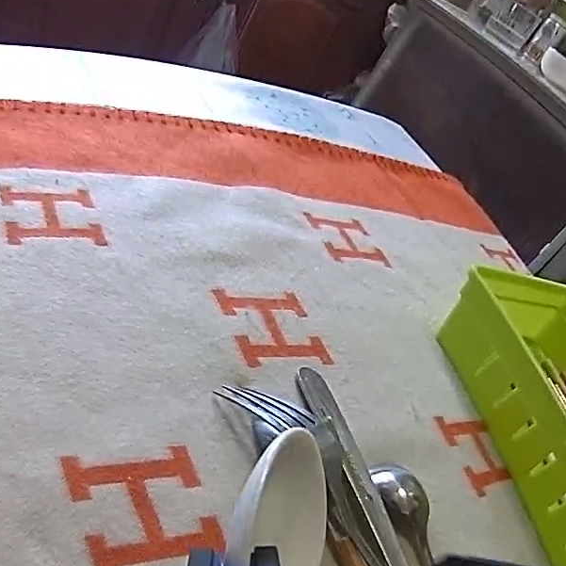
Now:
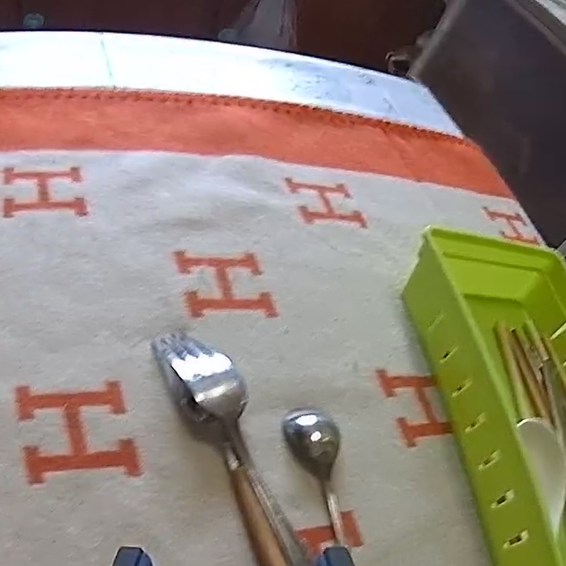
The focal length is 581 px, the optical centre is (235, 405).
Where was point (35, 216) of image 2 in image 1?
[45, 243]
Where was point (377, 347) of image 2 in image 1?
[431, 393]
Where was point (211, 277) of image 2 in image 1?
[258, 319]
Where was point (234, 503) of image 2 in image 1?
out of view
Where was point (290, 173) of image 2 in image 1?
[306, 207]
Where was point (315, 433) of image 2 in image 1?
[399, 490]
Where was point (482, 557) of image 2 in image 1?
out of view
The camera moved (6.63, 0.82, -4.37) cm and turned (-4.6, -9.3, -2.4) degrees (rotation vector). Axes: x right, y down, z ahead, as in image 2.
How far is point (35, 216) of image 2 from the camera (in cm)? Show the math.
Same point in image 1: (45, 243)
Lens distortion: too large to triangulate
Depth ≈ 28.5 cm
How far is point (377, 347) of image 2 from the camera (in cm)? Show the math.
Same point in image 1: (431, 393)
Lens distortion: too large to triangulate
Depth ≈ 30.1 cm
